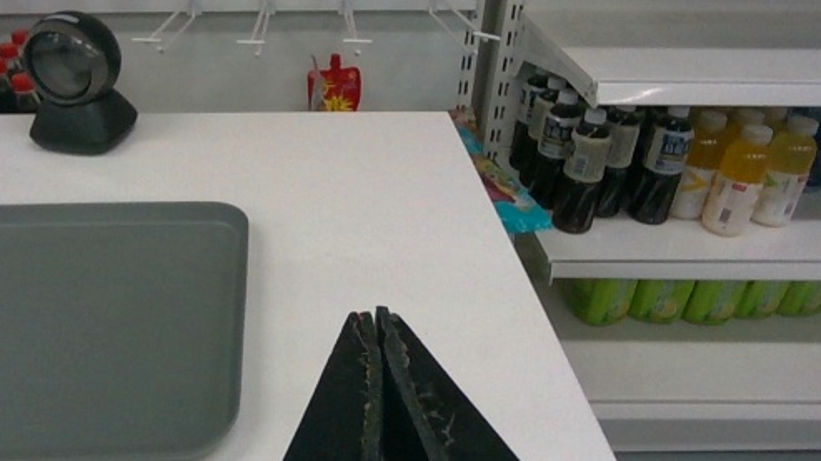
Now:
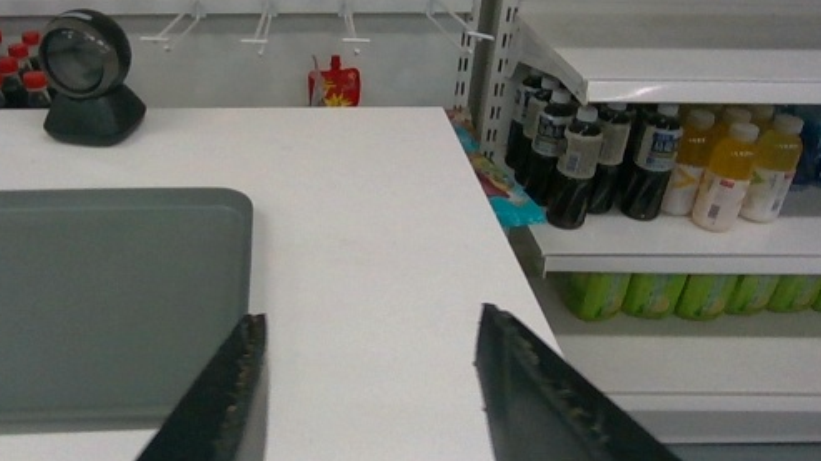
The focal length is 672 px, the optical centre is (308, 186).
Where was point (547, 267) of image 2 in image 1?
[553, 273]
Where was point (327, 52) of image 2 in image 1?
[326, 51]
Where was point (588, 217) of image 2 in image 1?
[595, 221]
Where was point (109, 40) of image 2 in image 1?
[96, 44]
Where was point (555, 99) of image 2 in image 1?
[562, 99]
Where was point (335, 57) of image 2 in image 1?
[335, 56]
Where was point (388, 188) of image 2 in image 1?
[392, 201]
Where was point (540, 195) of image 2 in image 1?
[546, 198]
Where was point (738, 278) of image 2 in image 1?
[748, 283]
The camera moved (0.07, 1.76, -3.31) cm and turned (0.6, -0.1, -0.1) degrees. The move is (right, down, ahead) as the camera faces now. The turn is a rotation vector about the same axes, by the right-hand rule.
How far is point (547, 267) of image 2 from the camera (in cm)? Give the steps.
Match in image 1: (553, 273)
Lens distortion: small
With the camera's turn undone = (553, 273) rotated by (-0.6, 0.1, 0.1) degrees = (555, 281)
Disparity in y = 281 - 267 = 14 px
Pixels from centre = 281 - 186 = 95 px
Depth = (focal length * move down - pixels from centre * move ahead) / disparity = (672 * 1.76 - 95 * (-3.31)) / 14 = (1182.72 - (-314.45)) / 14 = 1497.17 / 14 = 106.9 cm
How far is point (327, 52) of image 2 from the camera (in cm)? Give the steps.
Match in image 1: (326, 51)
Lens distortion: small
With the camera's turn undone = (326, 51) rotated by (-0.6, 0.1, 0.1) degrees = (327, 58)
Disparity in y = 58 - 52 = 6 px, too small to triangulate
Depth by eye ≈ 123.0 cm
